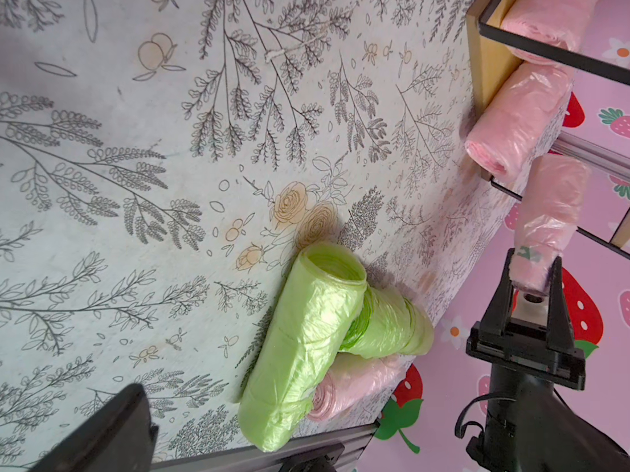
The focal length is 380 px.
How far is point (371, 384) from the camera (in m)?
0.388
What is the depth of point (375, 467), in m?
0.725
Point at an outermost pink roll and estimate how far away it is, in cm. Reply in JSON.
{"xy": [549, 15], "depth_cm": 30.1}
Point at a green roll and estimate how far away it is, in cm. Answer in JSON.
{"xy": [317, 309], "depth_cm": 24.2}
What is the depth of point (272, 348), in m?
0.261
